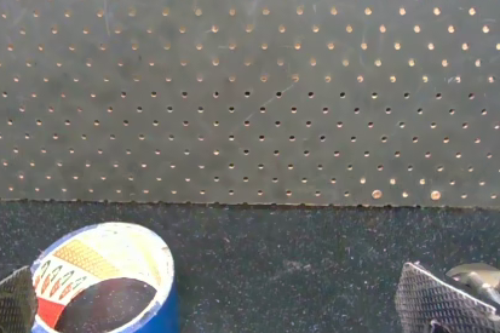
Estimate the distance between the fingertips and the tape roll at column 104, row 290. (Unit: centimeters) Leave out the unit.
21.3
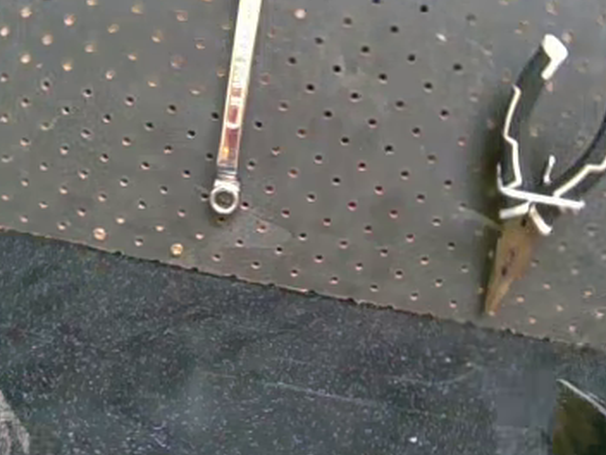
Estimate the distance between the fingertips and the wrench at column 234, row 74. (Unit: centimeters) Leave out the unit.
24.8
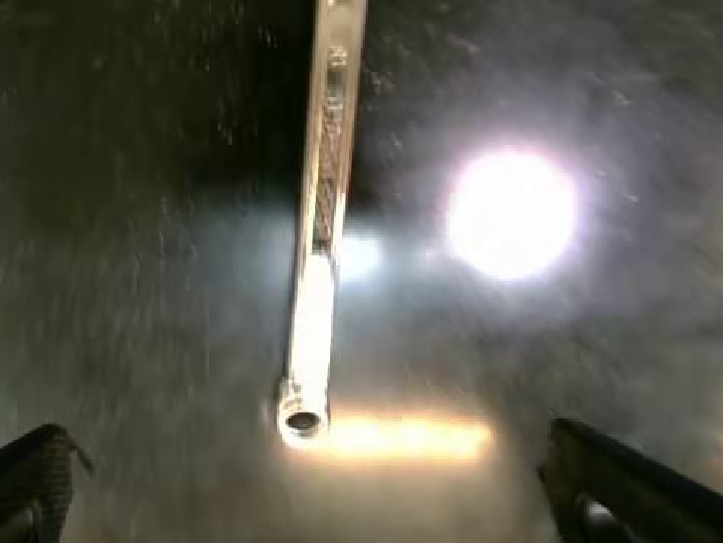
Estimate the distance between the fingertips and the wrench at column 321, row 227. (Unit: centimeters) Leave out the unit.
7.5
